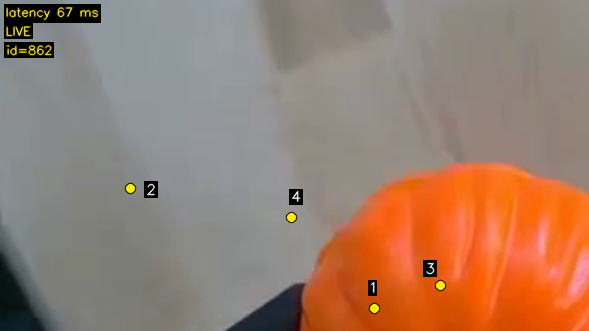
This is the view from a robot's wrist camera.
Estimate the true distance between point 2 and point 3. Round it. 14 cm.
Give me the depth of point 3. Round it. 8 cm.
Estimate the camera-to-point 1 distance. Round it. 8 cm.
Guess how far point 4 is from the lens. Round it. 18 cm.
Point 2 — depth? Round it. 20 cm.
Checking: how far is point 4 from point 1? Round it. 11 cm.
